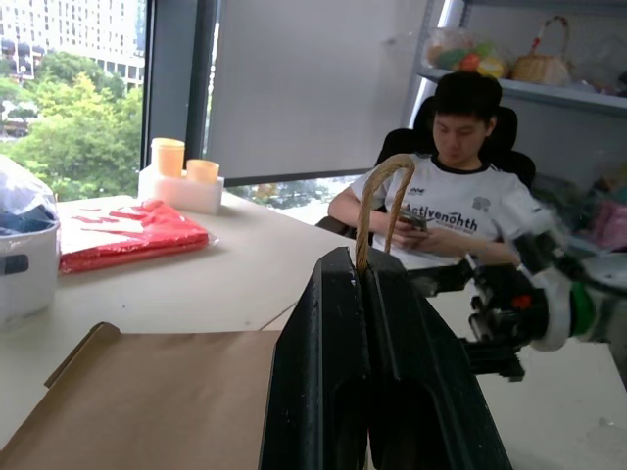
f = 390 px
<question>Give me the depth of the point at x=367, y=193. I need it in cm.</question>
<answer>9 cm</answer>
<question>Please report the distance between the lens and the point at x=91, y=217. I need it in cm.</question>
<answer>55 cm</answer>
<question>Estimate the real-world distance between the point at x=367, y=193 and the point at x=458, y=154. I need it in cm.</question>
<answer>105 cm</answer>
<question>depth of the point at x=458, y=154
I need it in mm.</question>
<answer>1044 mm</answer>
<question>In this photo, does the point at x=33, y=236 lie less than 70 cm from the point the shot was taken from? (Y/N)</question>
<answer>Y</answer>
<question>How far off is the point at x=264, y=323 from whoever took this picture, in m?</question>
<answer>0.45 m</answer>
